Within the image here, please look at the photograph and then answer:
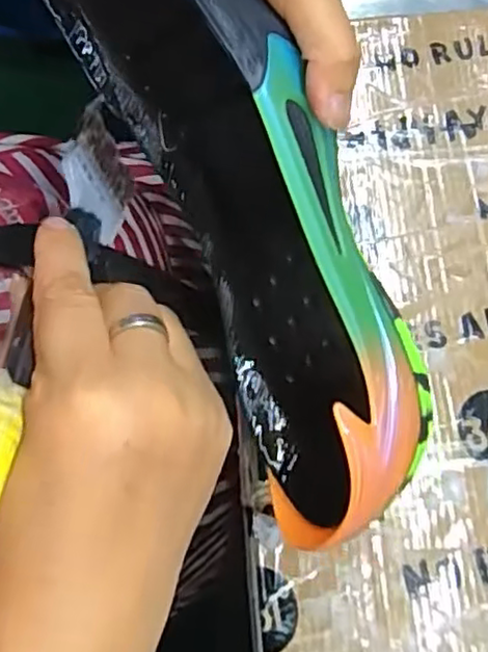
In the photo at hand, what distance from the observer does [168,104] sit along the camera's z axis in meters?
0.279

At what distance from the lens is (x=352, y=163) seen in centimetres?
35.1

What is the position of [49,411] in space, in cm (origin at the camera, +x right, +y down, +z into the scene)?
(-5.2, 2.0, 18.4)

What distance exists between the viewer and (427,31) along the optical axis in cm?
35.2

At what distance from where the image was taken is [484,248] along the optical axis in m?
0.347

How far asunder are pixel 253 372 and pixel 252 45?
154 mm

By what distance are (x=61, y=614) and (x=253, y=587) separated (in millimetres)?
152

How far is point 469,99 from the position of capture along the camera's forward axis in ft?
1.157

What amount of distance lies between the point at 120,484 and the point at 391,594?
0.616 ft

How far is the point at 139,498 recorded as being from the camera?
199mm

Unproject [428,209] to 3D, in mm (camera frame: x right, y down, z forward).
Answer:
(97, -65, 350)

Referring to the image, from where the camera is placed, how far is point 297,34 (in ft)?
0.677

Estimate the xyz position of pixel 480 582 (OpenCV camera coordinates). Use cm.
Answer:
(10.2, 10.3, 33.7)

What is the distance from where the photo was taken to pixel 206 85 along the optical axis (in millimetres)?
272

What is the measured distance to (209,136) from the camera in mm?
278
